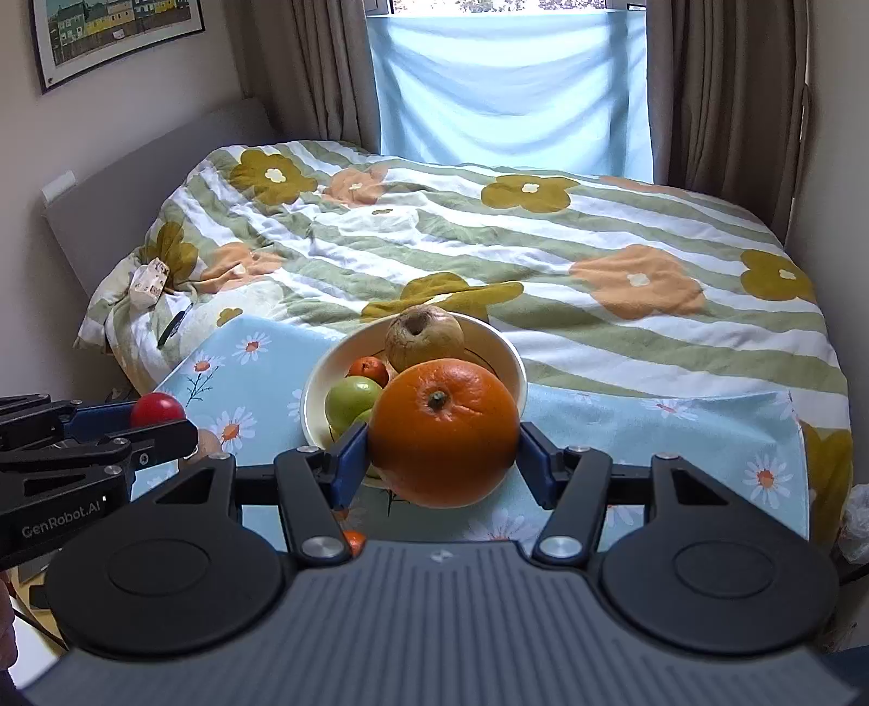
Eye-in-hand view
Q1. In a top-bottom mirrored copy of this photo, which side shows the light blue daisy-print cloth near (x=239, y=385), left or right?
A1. left

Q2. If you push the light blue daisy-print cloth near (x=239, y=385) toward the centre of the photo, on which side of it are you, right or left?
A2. left

